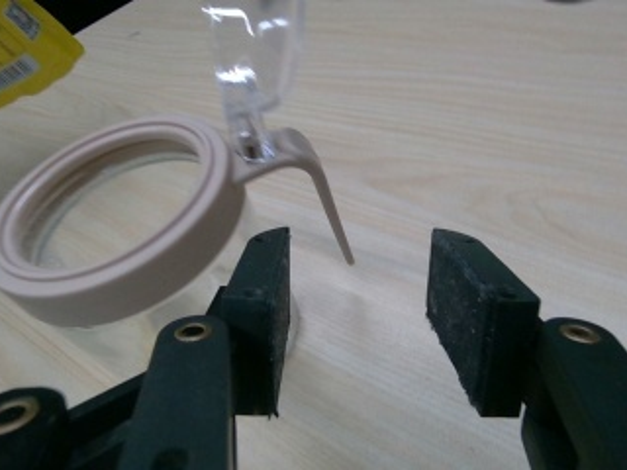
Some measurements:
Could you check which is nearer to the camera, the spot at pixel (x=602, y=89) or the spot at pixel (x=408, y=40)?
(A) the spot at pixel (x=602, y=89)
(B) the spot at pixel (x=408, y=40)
(A) the spot at pixel (x=602, y=89)
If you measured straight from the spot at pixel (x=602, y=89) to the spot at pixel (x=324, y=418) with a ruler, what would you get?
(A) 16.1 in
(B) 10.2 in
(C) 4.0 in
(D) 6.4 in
(B) 10.2 in
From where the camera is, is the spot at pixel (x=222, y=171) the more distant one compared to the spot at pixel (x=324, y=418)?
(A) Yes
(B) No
(B) No
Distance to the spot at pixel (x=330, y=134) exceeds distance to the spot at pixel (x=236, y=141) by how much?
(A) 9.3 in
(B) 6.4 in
(B) 6.4 in
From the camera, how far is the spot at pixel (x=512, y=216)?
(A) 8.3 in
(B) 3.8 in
(A) 8.3 in
